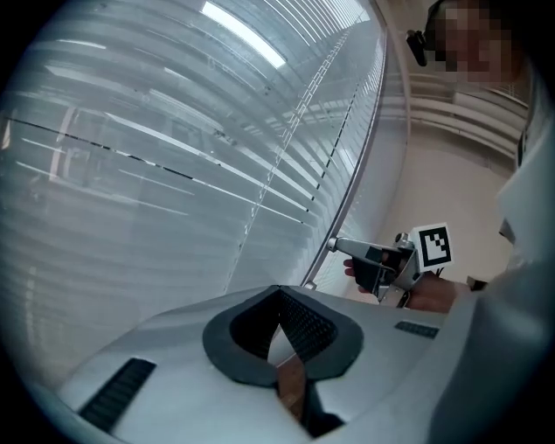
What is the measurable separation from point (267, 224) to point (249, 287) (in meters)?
0.121

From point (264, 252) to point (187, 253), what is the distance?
115mm

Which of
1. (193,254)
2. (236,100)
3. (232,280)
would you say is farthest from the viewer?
(232,280)

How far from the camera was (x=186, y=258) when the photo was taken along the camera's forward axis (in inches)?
5.41

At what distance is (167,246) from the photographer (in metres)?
0.119

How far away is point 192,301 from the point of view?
0.516 ft

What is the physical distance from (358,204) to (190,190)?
19.45 inches

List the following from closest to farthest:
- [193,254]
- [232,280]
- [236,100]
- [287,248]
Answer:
[236,100] < [193,254] < [232,280] < [287,248]

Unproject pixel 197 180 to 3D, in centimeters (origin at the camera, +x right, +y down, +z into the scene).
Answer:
(-8.2, -4.3, 12.0)

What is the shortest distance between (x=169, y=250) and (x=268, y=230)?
13.6cm

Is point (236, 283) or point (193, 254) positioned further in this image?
point (236, 283)

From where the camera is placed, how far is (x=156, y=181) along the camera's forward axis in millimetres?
95

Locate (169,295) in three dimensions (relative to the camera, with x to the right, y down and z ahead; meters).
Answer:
(-0.144, 0.099, 0.133)

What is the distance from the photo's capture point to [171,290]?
0.134 meters

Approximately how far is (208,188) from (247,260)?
11.9 centimetres

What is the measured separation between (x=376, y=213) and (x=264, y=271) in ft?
2.604

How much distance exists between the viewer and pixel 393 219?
108.6 centimetres

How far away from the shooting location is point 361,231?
59.0 cm

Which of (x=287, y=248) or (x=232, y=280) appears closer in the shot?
(x=232, y=280)

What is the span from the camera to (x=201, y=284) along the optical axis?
160 mm

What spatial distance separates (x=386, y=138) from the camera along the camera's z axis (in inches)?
17.49

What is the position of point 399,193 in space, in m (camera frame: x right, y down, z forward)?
(1.244, -0.288, 1.040)

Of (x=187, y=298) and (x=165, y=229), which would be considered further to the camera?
(x=187, y=298)
